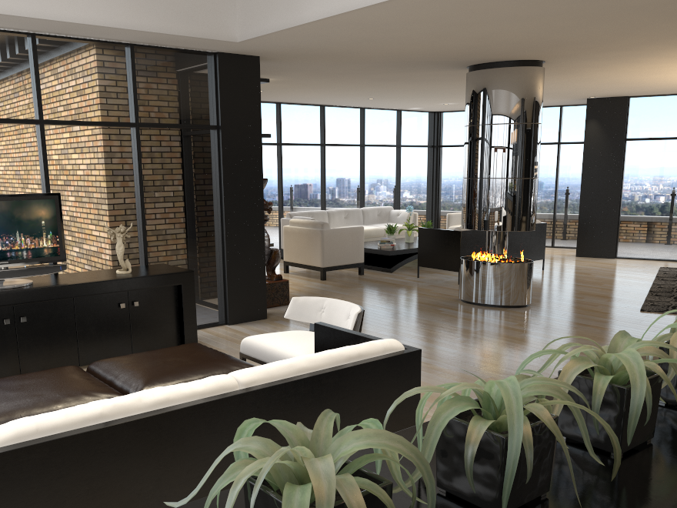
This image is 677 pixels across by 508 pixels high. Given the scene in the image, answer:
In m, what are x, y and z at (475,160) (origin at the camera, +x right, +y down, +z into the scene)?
(1.57, -1.06, 7.96)

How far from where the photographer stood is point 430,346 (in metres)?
6.25

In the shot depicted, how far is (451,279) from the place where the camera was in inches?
393

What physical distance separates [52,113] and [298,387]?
422 centimetres

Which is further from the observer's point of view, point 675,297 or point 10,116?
point 675,297

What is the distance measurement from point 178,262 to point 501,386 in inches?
238

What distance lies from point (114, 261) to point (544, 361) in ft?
13.1

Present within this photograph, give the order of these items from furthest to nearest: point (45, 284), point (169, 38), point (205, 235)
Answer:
1. point (205, 235)
2. point (169, 38)
3. point (45, 284)

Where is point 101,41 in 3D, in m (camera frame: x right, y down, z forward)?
(-2.08, -1.85, 6.11)

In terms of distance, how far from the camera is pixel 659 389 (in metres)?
1.39

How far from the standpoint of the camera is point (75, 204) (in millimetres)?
6113

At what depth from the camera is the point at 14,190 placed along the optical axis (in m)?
5.78

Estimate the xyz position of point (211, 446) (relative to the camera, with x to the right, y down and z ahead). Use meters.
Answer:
(-0.50, 0.76, 2.62)

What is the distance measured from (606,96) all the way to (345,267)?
18.0 ft

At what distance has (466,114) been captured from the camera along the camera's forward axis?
26.5 ft

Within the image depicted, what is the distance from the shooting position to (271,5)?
19.2 feet

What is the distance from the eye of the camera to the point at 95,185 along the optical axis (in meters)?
6.22

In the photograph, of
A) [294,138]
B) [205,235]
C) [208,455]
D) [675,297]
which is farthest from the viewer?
[294,138]

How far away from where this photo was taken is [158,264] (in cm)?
646

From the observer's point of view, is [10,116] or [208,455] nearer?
[208,455]

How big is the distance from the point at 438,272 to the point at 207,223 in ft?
15.5

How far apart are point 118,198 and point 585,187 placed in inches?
342

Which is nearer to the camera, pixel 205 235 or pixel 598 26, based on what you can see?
pixel 598 26
